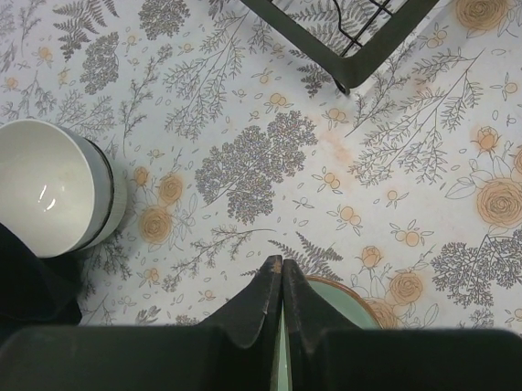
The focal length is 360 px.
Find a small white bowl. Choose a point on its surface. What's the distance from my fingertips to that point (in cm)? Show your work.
Where the fingertips would meet: pixel (282, 266), depth ≈ 14.9 cm
Small white bowl: pixel (64, 192), depth ≈ 35.1 cm
Forward = object depth - fingertip depth = 35.1 - 14.9 = 20.2 cm
Right of the fingertips ≈ -21.7 cm
Down from the fingertips ≈ -4.8 cm
Straight-line distance = √(forward² + right² + down²) = √(20.2² + (-21.7)² + (-4.8)²) = 30.0 cm
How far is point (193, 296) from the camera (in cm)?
35.9
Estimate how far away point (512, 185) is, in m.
0.295
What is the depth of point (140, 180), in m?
0.382
